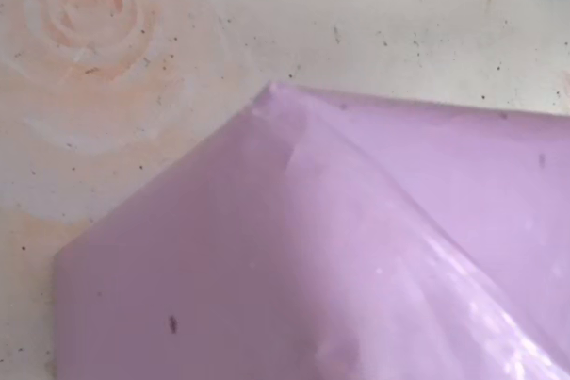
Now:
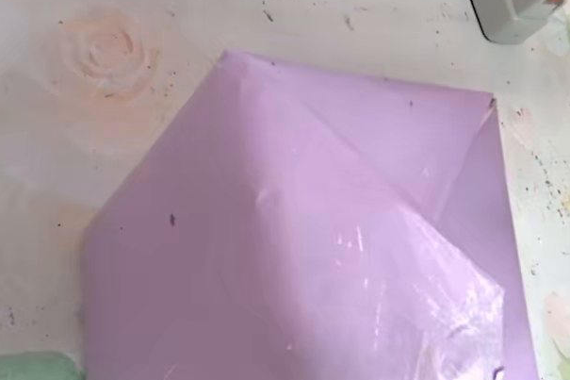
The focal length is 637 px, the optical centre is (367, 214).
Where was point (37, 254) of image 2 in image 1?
out of view
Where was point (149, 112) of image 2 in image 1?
[142, 92]
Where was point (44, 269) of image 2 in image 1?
[4, 308]
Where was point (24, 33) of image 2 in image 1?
out of view
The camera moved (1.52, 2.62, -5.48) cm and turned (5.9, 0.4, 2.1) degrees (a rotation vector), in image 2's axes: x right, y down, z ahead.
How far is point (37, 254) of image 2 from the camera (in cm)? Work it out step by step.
Same point in image 1: out of view, so can't triangulate
Depth: about 21.9 cm
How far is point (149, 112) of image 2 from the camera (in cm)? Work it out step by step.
Same point in image 1: (142, 92)
Lens distortion: small, but non-square pixels can throw off triangulation
Depth: about 26.0 cm
